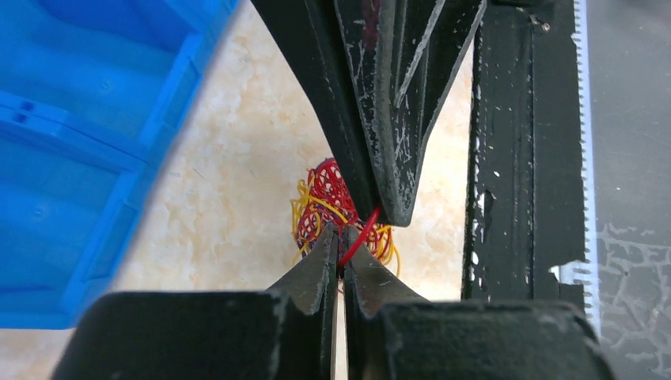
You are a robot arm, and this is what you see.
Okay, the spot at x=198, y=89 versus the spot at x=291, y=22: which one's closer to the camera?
the spot at x=291, y=22
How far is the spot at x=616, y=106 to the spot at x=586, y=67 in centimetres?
5.6 cm
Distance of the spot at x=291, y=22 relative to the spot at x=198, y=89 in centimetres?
32.6 cm
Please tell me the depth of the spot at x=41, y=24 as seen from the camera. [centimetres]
39.9 cm
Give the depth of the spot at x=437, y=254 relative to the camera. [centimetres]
34.9 cm
